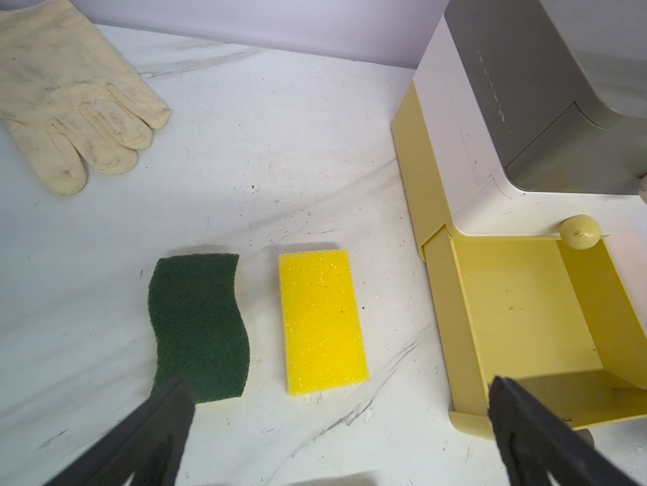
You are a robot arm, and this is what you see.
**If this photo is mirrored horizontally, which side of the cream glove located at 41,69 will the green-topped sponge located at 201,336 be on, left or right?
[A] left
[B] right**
[A] left

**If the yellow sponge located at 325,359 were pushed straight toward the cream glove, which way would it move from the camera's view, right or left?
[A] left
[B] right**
[A] left

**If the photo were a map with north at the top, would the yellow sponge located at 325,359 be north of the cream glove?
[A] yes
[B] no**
[B] no

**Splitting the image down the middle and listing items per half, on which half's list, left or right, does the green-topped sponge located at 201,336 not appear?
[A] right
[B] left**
[A] right

